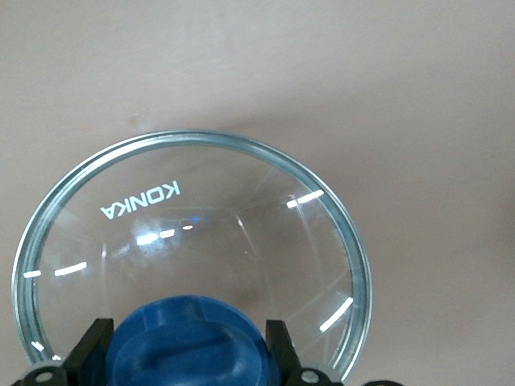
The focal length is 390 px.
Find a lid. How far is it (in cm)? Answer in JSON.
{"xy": [213, 215], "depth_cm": 32.3}
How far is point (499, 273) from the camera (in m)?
0.376
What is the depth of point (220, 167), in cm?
32.0
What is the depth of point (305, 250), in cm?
32.8
